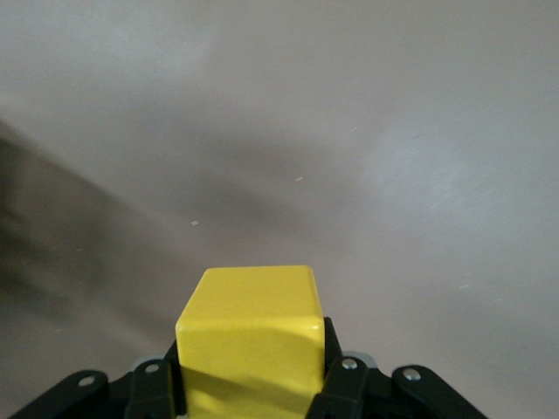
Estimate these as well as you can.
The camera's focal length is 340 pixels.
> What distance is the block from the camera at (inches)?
About 4.6 in.
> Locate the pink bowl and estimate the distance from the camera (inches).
I don't see any pink bowl in this image.
